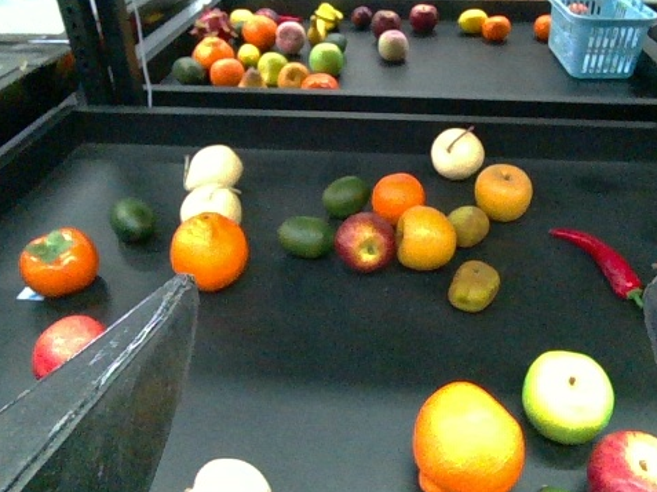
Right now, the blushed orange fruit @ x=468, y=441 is 16.3 inches from the gripper tips.
